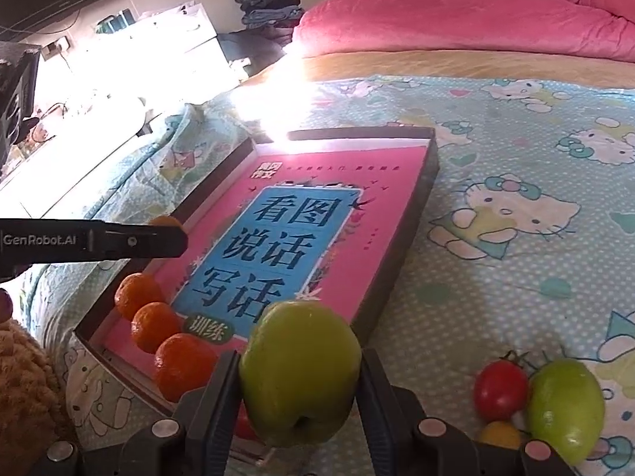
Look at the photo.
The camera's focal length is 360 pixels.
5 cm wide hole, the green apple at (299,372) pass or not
yes
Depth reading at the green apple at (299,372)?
10 cm
